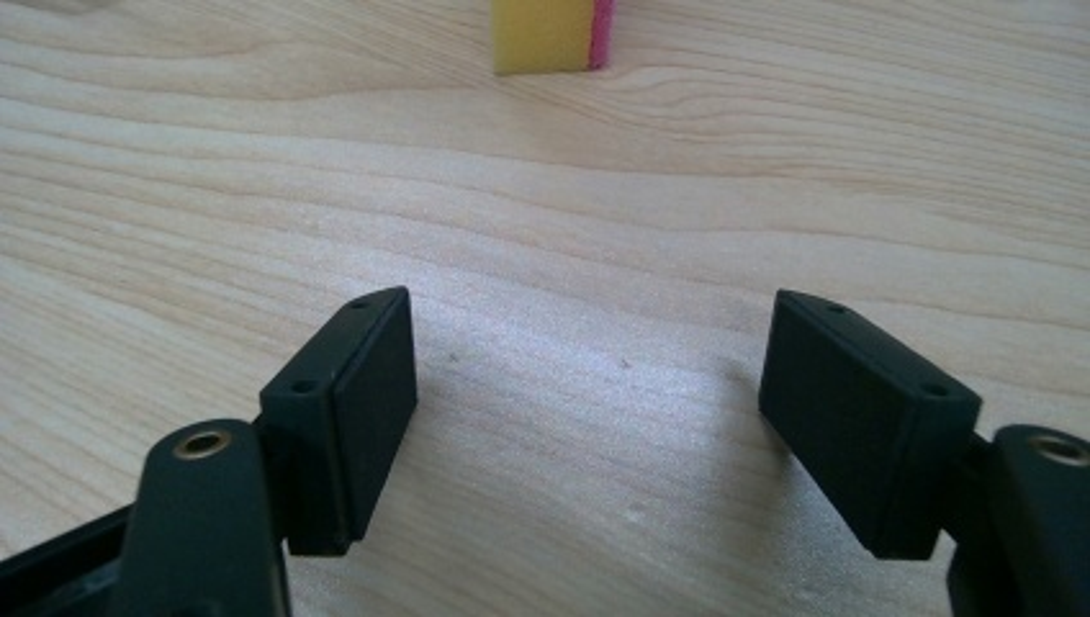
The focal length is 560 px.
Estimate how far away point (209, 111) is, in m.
0.143
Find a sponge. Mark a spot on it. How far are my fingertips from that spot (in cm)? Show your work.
Where the fingertips would meet: pixel (588, 340), depth ≈ 11.2 cm
Sponge: pixel (551, 32), depth ≈ 13.9 cm
Ahead = object depth - fingertip depth = 13.9 - 11.2 = 2.7 cm
Right of the fingertips ≈ -0.7 cm
Down from the fingertips ≈ -7.6 cm
Distance = √(ahead² + right² + down²) = √(2.7² + (-0.7)² + (-7.6)²) = 8.1 cm
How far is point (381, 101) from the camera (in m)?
0.145
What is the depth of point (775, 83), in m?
0.149
